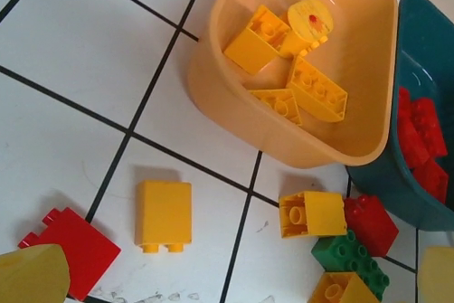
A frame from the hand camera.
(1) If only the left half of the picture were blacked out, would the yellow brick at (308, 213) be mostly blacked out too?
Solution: No
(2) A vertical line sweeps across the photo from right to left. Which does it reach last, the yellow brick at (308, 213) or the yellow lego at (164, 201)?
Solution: The yellow lego
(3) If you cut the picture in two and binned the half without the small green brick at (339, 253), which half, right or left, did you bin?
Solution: Left
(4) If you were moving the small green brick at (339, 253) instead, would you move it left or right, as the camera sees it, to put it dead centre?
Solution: Left
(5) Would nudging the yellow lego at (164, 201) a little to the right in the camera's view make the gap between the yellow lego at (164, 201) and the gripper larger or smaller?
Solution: Smaller
